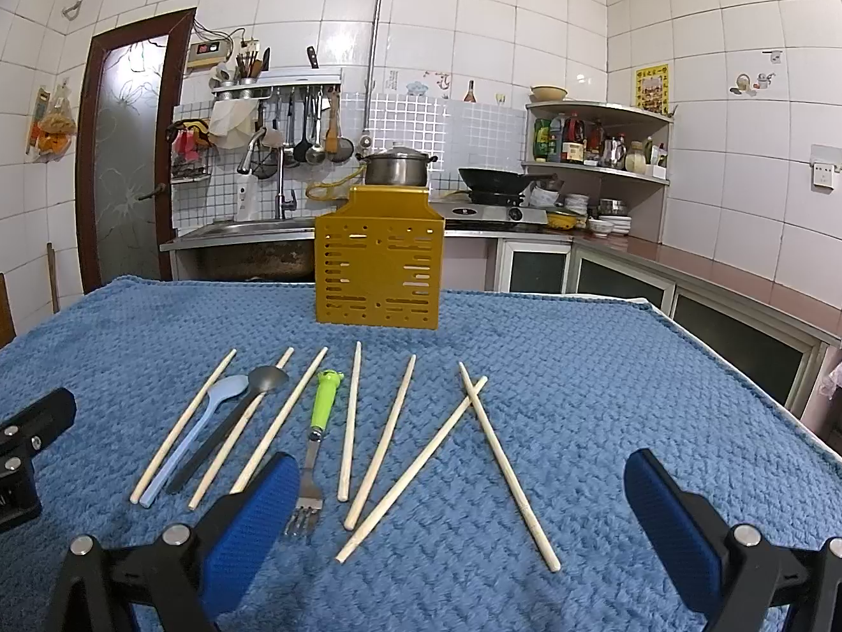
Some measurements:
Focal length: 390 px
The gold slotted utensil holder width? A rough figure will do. 148 millimeters.
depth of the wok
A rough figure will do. 1485 millimeters.
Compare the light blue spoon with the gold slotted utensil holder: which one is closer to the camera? The light blue spoon.
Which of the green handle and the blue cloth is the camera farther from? The blue cloth.
